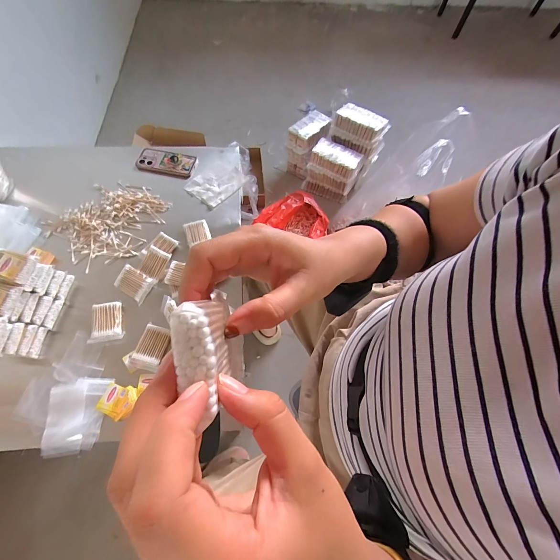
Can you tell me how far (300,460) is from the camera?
5.28 inches

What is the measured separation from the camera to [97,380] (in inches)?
21.91

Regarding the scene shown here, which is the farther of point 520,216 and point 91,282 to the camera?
point 91,282

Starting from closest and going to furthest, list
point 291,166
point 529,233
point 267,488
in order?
point 267,488 < point 529,233 < point 291,166

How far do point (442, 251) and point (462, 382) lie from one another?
0.604ft

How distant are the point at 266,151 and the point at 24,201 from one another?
3.468ft

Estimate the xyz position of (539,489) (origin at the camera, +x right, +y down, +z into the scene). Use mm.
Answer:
(137, 110, 151)

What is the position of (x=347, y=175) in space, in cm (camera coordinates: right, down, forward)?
(28.2, -43.7, 119.4)

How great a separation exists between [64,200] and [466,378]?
105.8cm

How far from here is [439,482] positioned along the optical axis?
185 millimetres

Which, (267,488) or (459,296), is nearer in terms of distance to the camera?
(267,488)

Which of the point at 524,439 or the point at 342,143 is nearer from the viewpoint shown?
the point at 524,439

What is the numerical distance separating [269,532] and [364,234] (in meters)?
0.24

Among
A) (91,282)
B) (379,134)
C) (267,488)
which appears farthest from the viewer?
(379,134)

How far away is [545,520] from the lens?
14.3cm

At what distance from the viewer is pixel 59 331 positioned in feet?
2.01

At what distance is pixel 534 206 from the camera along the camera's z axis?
195mm

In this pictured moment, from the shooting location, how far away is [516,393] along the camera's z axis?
0.586ft

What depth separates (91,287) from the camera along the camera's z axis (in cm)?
65.7

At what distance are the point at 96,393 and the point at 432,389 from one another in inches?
22.91

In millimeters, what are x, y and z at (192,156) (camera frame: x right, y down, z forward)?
(-253, -357, 832)

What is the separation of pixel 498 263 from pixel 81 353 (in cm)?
69.6

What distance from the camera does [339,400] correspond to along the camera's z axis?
384mm
